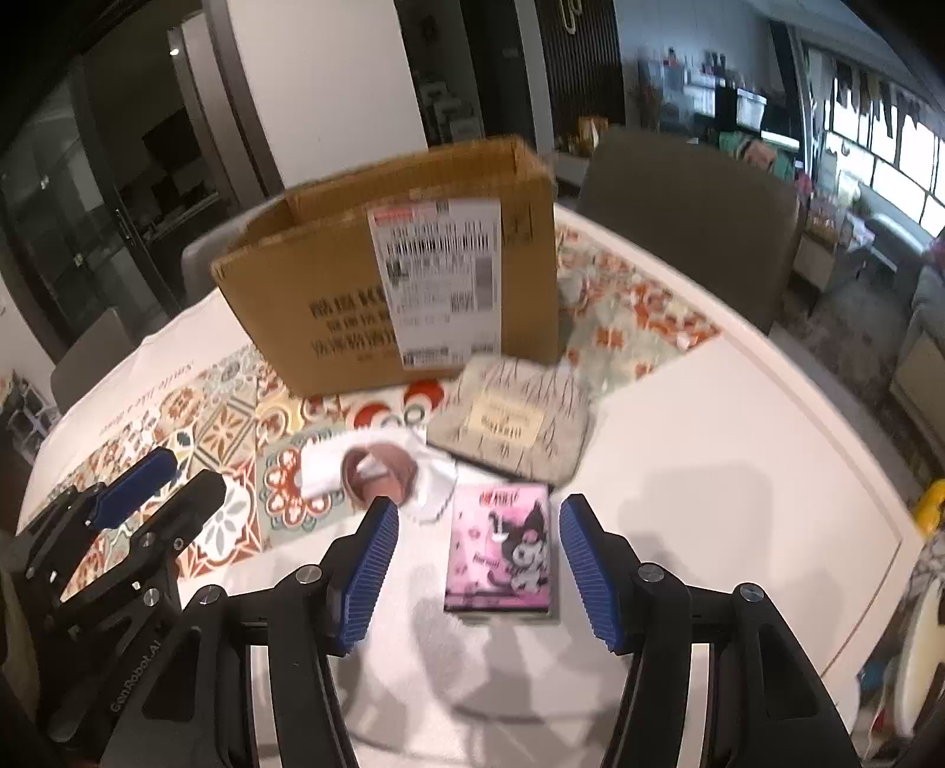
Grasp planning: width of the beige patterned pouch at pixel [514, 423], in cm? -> 9.9 centimetres.
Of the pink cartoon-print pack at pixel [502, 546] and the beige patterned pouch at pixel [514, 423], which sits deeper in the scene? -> The beige patterned pouch.
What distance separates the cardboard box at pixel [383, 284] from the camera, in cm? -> 21.0 centimetres.
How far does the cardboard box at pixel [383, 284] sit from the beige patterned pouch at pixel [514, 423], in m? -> 0.120 metres.
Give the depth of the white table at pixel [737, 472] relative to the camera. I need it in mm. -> 196 millimetres.
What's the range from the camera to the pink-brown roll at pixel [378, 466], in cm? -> 23.0 centimetres.
